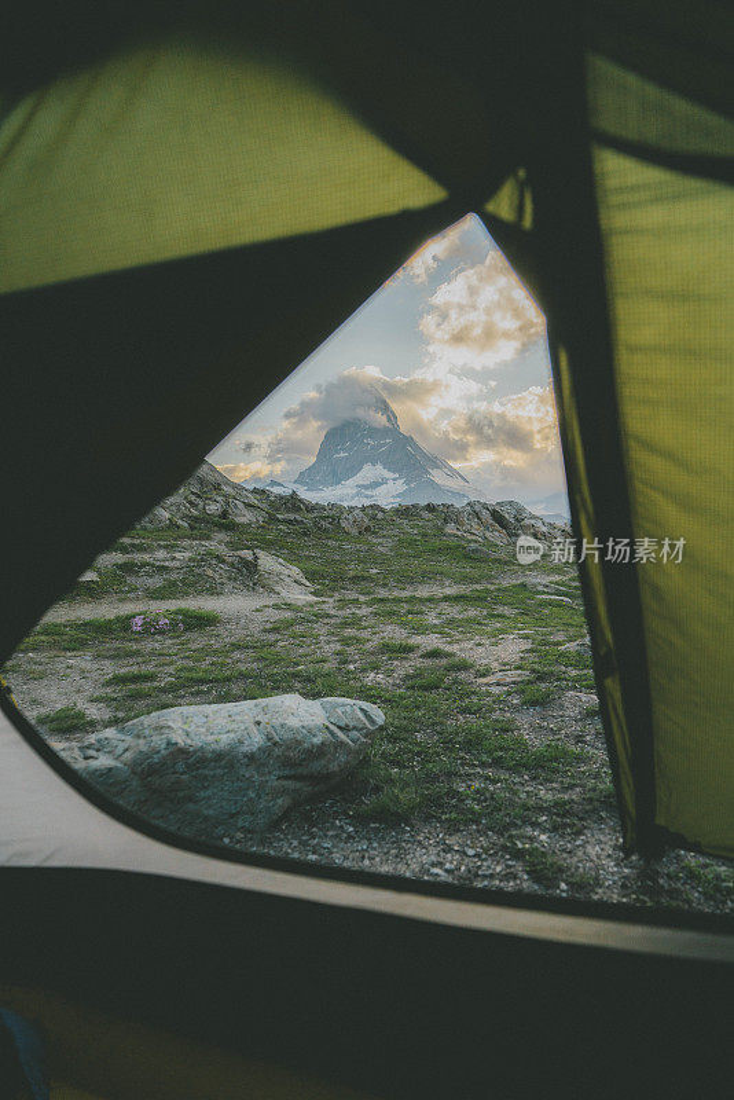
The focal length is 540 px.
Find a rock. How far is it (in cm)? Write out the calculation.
Position in the image: (228, 761)
Endpoints: (85, 777), (369, 741)
Span in pixels = √((369 - 85)² + (777 - 741)²) = 286 px
Physical span ≈ 110.0 cm
Depth = focal length · physical span / span in pixels = 540 · 110.0 / 286 = 207.7 cm
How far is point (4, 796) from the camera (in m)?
1.632
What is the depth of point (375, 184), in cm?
113.7
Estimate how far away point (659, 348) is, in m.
1.256
